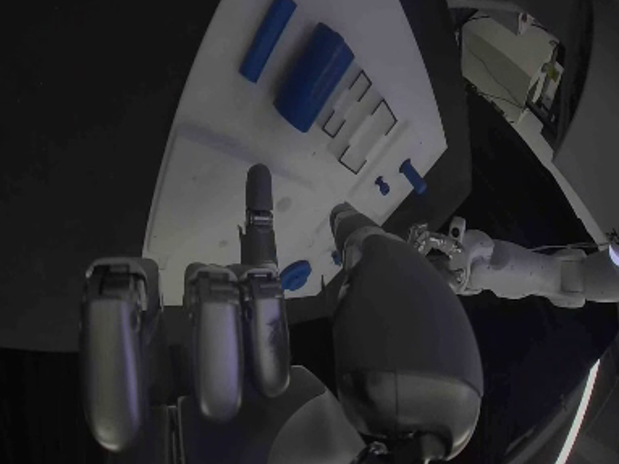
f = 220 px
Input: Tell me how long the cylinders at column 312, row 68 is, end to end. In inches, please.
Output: 2.3 in
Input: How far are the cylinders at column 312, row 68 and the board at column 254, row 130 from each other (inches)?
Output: 2.6 in
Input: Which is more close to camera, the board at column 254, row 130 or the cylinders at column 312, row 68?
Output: the cylinders
